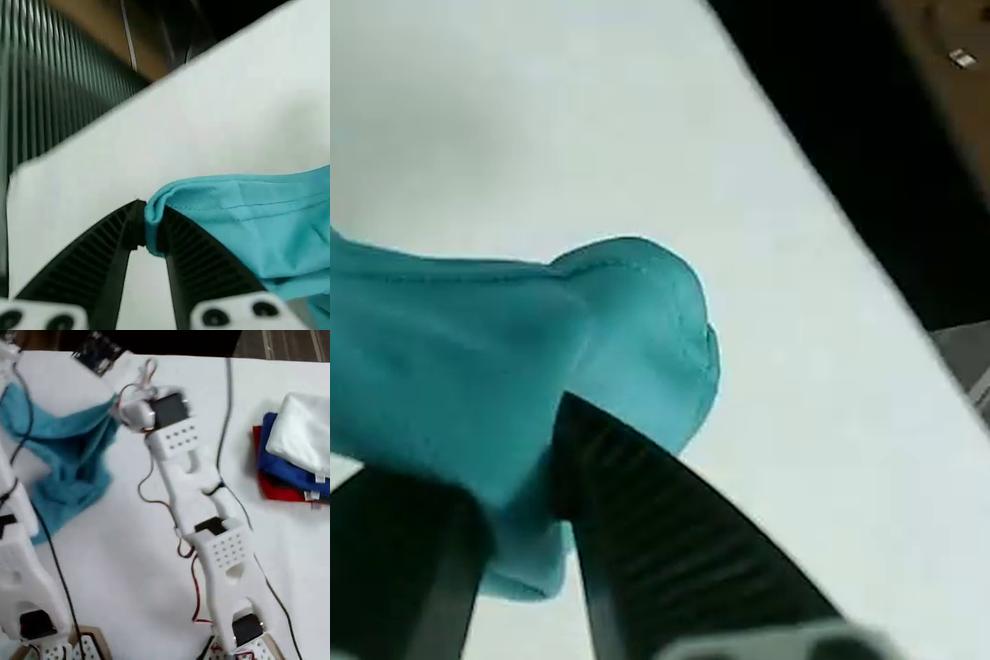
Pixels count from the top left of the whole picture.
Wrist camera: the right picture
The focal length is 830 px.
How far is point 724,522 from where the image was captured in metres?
0.10

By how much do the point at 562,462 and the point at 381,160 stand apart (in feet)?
0.65

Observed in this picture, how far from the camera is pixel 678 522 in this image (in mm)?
103

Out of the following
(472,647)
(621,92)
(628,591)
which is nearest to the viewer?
(628,591)

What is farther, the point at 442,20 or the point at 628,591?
the point at 442,20

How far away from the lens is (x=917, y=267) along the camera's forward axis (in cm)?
120.1

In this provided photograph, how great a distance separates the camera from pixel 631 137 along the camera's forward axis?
0.33 meters

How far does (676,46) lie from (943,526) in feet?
0.74

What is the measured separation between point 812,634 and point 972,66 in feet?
4.16

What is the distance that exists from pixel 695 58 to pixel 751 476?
0.575 feet

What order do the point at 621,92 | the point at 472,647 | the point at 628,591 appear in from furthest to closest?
the point at 621,92
the point at 472,647
the point at 628,591

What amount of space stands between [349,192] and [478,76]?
69mm

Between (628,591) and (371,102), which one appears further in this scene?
(371,102)

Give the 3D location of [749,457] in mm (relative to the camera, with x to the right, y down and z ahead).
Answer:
(34, 48, 327)

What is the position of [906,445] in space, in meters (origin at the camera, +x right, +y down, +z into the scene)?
(0.100, 0.047, 0.364)

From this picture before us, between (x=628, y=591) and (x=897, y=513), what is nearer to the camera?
(x=628, y=591)

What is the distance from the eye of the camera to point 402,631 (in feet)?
0.27

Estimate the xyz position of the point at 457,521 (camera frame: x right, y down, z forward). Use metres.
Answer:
(-0.025, 0.024, 0.102)

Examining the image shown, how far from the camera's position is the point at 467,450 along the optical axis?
11.8cm

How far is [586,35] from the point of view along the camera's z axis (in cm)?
33.4

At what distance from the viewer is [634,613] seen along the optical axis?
87 mm

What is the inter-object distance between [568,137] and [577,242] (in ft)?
0.14

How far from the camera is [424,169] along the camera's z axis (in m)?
0.29
